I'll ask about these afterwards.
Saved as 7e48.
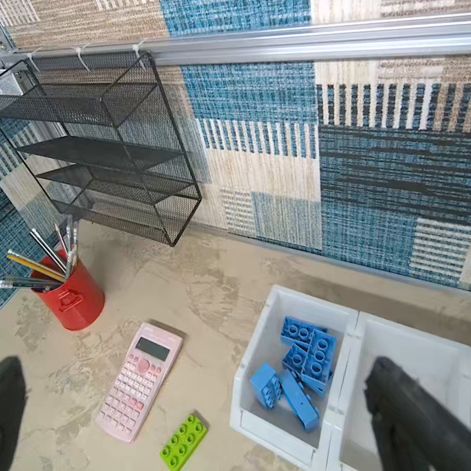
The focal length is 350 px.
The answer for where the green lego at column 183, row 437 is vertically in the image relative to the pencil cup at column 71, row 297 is down.
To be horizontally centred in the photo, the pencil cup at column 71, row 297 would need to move right.
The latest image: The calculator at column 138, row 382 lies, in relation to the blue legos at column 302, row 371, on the left side of it in the image.
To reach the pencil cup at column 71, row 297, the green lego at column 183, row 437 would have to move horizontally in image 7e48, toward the left.
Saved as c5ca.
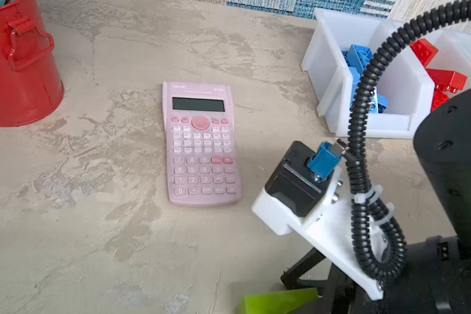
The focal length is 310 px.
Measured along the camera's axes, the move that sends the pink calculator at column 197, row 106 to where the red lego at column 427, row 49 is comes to 33.8 cm to the right, 10.5 cm up and 11.9 cm forward.
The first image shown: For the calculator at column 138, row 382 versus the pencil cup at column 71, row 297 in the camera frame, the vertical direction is down.
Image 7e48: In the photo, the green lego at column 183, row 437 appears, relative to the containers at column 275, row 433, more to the left.
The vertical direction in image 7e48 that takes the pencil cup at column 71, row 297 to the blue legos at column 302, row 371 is down.
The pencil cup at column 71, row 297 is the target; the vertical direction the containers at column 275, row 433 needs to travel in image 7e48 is up.
